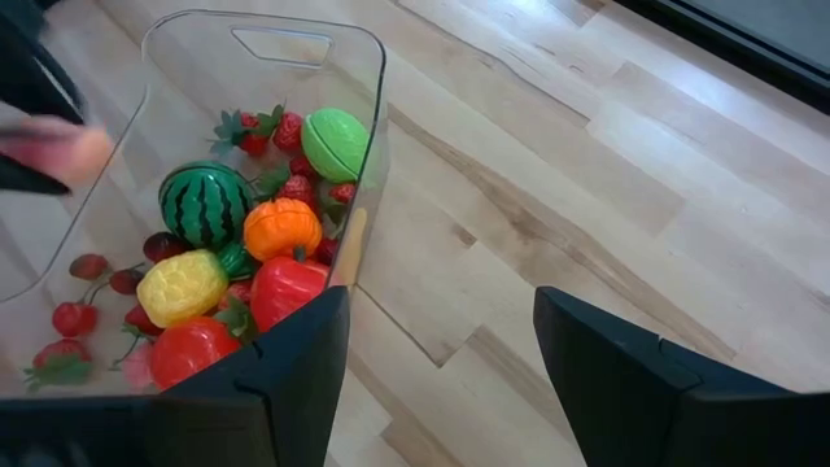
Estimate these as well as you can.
(1) is the watermelon down or up from the red pepper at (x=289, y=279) in the frame
Solution: up
(2) Given that the lime-green fruit at (x=335, y=135) won't move, must the watermelon go left or right to reach it?
Solution: right
(3) For the red pepper to reach the lime-green fruit at (x=335, y=135), which vertical direction in the image does it need to move?
Solution: up
(4) Is the watermelon under 7.8 centimeters across? Yes or no?
Solution: yes
(5) To place the red pepper at the horizontal centre of the image, should we move it left or right?
Solution: right
(6) Is a gripper opening of 2 centimeters too small to fit around the lime-green fruit at (x=335, y=135)? Yes or no?
Solution: yes
